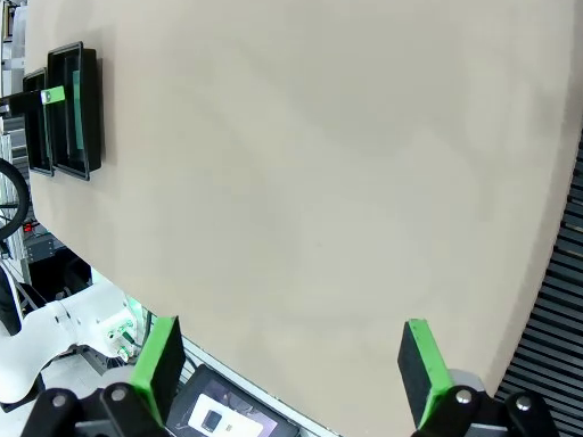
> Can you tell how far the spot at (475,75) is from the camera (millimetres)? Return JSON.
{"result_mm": 236}
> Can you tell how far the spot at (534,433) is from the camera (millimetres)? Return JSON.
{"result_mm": 75}
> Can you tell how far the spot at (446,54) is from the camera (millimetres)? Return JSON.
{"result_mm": 243}
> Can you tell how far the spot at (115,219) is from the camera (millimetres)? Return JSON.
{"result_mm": 556}
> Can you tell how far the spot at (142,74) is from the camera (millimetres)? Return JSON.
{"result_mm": 440}
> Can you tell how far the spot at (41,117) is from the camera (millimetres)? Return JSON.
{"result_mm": 661}
